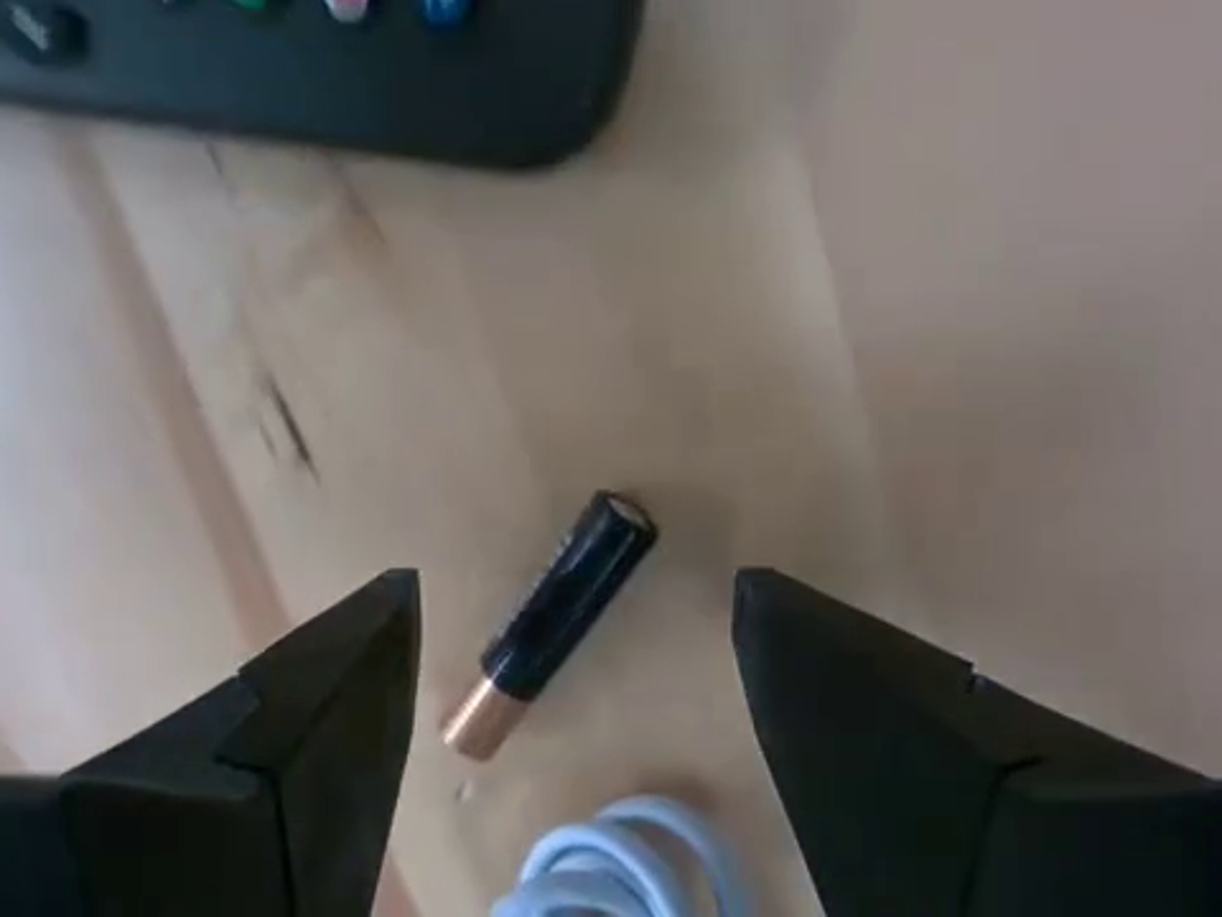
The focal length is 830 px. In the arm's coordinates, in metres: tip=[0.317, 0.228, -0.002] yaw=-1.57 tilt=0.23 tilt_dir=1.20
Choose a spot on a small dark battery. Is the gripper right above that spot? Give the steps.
Small dark battery: at (548, 625)
Spot straight below the gripper: (593, 600)
Error right in the image ≈ -0.006 m
Error up in the image ≈ -0.004 m
Image right, in the arm's axes = (cos(yaw), sin(yaw)) = (cos(-1.57), sin(-1.57)) = (0.001, -1.000)
Image up, in the arm's axes = (-sin(yaw), cos(yaw)) = (1.000, 0.001)
Move = error right · image right + error up · image up = -0.006 · (0.001, -1.000) + (-0.004) · (1.000, 0.001) = (-0.004, 0.006) m
Target = tip + move = (0.317, 0.228) + (-0.004, 0.006) = (0.313, 0.234) m
Length of the move = √((-0.004)² + 0.006²) = 0.007 m
Lined up (within 0.02 m)? 0.007 < 0.02, so yes
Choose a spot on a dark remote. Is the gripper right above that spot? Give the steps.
Dark remote: at (227, 62)
Spot straight below the gripper: (593, 600)
Error right in the image ≈ -0.043 m
Error up in the image ≈ 0.068 m
Image right, in the arm's axes = (cos(yaw), sin(yaw)) = (cos(-1.57), sin(-1.57)) = (0.001, -1.000)
Image up, in the arm's axes = (-sin(yaw), cos(yaw)) = (1.000, 0.001)
Move = error right · image right + error up · image up = -0.043 · (0.001, -1.000) + 0.068 · (1.000, 0.001) = (0.068, 0.043) m
Target = tip + move = (0.317, 0.228) + (0.068, 0.043) = (0.385, 0.271) m
Length of the move = √(0.068² + 0.043²) = 0.080 m
Lined up (within 0.02 m)? 0.080 ≥ 0.02, so no
